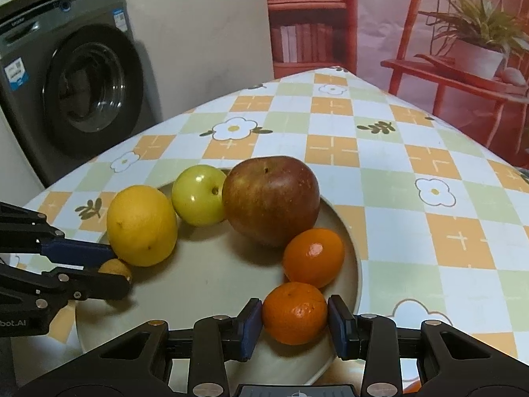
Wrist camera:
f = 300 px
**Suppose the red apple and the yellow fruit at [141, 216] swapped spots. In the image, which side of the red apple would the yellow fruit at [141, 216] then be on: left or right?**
right

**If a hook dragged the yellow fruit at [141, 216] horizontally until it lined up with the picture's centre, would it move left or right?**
right

